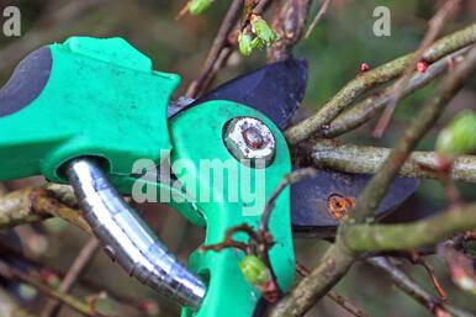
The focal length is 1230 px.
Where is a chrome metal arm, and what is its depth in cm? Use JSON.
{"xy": [131, 236], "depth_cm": 32.1}
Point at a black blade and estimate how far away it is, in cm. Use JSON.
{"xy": [339, 197], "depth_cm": 36.0}
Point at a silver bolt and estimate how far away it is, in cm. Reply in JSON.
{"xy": [249, 141], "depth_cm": 34.5}
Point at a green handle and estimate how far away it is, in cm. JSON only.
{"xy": [220, 215], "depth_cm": 33.1}
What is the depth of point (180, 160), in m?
0.338
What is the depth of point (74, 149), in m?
0.325
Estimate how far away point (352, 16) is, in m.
0.595
